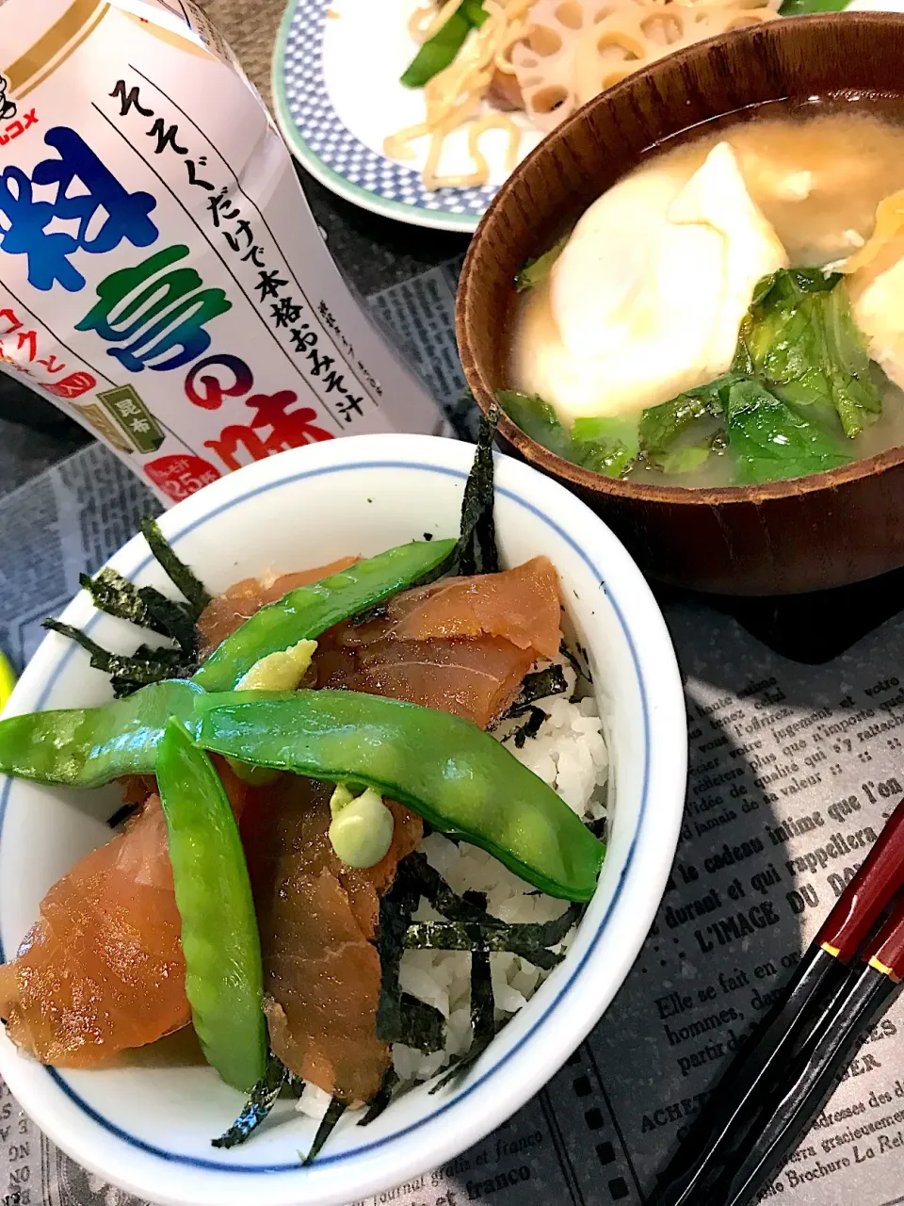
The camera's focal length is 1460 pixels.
Width of the snap pea pod at (x=416, y=774) please. [metres] 0.017
For this photo, is the raw fish slice at (x=319, y=937) or the green leafy vegetable in soup at (x=809, y=347) closer to the camera? raw fish slice
What is the Euclidean distance between the green leafy vegetable in soup at (x=809, y=347) and the raw fish slice at (x=319, y=937) (metres)? 0.162
Compute the real length of the snap pea pod at (x=416, y=774). [metres] 0.076
